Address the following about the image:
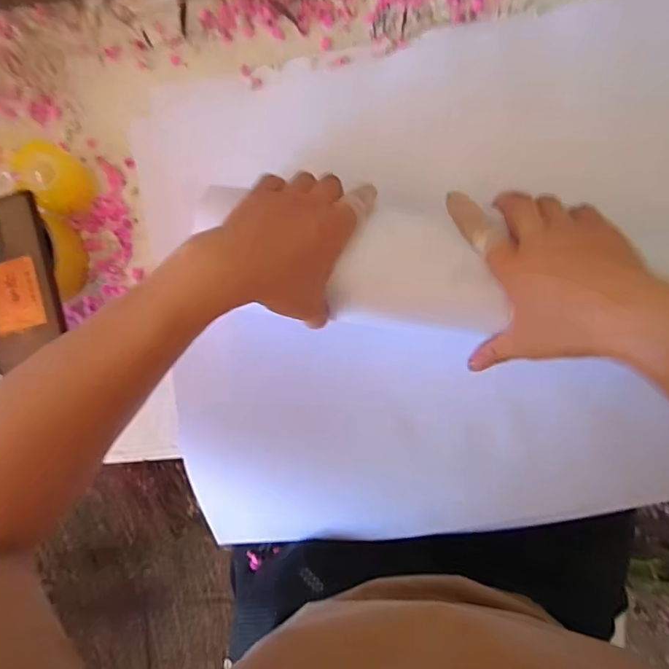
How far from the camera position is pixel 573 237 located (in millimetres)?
363

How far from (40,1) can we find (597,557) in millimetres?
854

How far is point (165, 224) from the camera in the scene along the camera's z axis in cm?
48.8

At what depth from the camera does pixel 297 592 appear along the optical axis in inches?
17.49

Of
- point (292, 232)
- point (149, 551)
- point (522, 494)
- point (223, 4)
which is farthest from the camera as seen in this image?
point (149, 551)

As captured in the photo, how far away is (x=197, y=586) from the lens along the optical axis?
113.0cm

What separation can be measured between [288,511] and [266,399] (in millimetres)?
112

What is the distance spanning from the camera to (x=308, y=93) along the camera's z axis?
0.482 meters

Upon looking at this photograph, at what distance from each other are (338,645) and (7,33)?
0.641m

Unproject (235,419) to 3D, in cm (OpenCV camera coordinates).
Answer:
(-9.8, 8.4, 48.3)

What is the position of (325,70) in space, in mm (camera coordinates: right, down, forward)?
(-9, -253, 482)

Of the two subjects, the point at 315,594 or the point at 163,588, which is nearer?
the point at 315,594

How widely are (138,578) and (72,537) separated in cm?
17.9

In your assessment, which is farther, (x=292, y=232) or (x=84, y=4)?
(x=84, y=4)

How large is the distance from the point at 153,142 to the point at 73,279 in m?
0.157

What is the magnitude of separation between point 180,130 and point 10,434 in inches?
13.50

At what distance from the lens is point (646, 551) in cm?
106.8

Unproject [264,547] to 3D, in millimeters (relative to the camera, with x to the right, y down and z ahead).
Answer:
(-78, 237, 546)

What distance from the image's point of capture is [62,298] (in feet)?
1.488

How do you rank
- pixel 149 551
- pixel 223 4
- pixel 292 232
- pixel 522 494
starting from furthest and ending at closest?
pixel 149 551
pixel 223 4
pixel 522 494
pixel 292 232

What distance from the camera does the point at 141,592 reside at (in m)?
1.129

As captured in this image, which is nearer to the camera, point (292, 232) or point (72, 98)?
point (292, 232)

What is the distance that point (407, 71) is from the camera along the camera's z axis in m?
0.471
